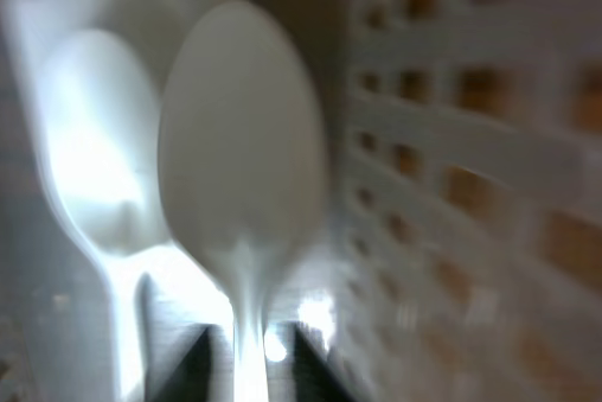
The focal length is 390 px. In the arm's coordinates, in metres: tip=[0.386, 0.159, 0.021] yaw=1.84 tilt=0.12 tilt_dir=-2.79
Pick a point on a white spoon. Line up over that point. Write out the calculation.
White spoon: at (242, 150)
Spot straight below the gripper: (246, 283)
Offset right in the picture ≈ -0.002 m
Offset up in the picture ≈ 0.045 m
Picture right, in the arm's axes = (cos(yaw), sin(yaw)) = (cos(1.84), sin(1.84)) = (-0.266, 0.964)
Picture up, in the arm's axes = (-sin(yaw), cos(yaw)) = (-0.964, -0.266)
Move = offset right · picture right + offset up · picture up = -0.002 · (-0.266, 0.964) + 0.045 · (-0.964, -0.266) = (-0.043, -0.014) m
New position = tip + move = (0.386, 0.159) + (-0.043, -0.014) = (0.343, 0.145) m
Length of the move = √((-0.043)² + (-0.014)²) = 0.045 m
Lined up to begin with (within 0.02 m)? 0.045 ≥ 0.02, so no
